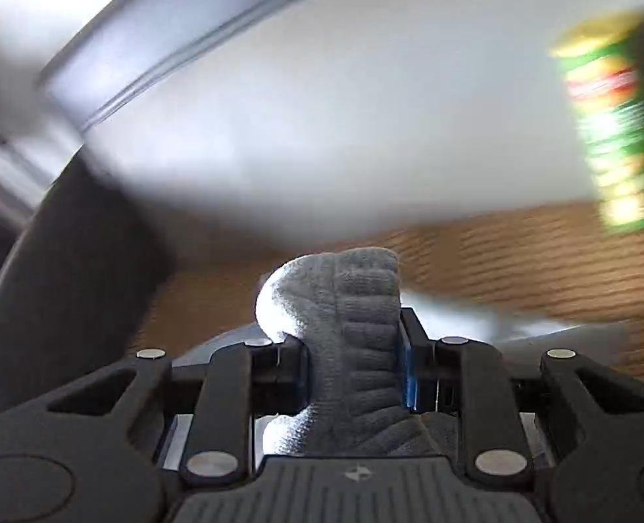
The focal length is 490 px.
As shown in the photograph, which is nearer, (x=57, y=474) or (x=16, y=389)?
(x=57, y=474)

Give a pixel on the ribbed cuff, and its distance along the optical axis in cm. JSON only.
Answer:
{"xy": [346, 303], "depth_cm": 12.7}

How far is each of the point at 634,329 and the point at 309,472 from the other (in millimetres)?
405

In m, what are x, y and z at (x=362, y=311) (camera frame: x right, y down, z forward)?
(0.010, 0.013, 0.126)

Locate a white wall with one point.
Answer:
[346,93]

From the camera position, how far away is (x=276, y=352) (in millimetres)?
109

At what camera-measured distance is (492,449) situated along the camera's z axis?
0.063 meters

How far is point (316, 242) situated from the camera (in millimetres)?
694

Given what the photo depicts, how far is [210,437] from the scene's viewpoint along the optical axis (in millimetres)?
69

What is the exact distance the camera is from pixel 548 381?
0.081 meters

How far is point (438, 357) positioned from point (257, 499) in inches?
2.30

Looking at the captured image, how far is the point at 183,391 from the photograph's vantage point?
0.090 metres

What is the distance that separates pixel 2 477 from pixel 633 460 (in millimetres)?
85

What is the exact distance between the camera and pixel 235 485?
2.33 inches

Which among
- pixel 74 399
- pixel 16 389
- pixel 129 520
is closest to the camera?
pixel 129 520

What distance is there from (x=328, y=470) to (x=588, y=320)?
0.407 m

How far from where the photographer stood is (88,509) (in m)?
0.049

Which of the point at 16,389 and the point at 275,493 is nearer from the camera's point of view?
the point at 275,493

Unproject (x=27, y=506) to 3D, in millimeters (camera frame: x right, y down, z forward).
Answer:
(-37, 31, 47)
